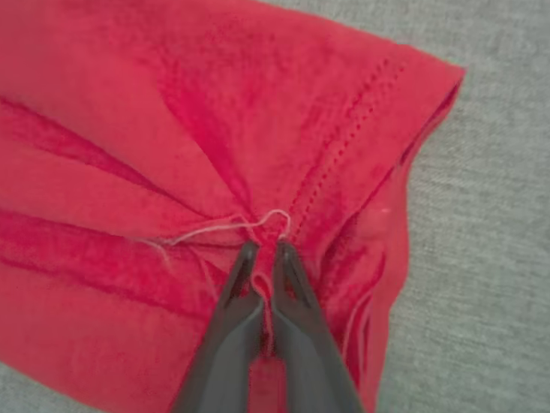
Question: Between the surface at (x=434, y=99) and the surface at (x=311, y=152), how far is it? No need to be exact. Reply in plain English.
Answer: 0.03 meters

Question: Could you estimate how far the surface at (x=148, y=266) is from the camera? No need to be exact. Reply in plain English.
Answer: 0.11 meters from the camera.

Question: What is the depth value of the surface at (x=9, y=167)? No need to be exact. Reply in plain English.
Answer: That's 0.12 meters.

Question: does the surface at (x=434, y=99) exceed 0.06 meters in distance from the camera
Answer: Yes.

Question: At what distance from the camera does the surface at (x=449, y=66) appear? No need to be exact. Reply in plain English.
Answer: The surface at (x=449, y=66) sits about 0.10 meters away.

